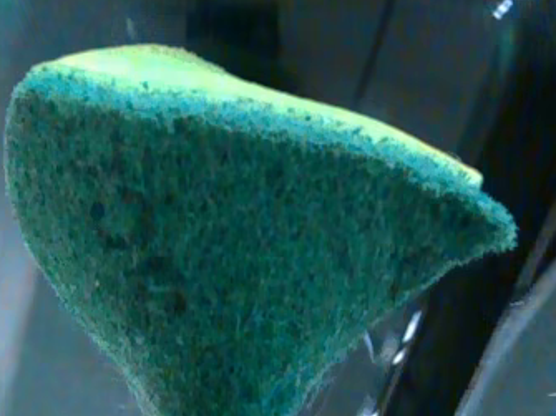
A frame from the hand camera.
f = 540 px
Along the camera's viewing axis, the spot at pixel (145, 153) is 0.062 metres out.
Measured in 3D, the distance from the spot at pixel (145, 153) to the spot at pixel (498, 198) is 0.152 metres.
Seen from the camera, the spot at pixel (498, 198) lies at a depth of 0.187 metres.
The camera is separated from the spot at pixel (362, 105) by 0.185 metres.
Relative to the camera, the spot at pixel (331, 345) sits at a depth of 0.072 metres.
From the lens, the spot at pixel (180, 140) is about 0.061 metres away.
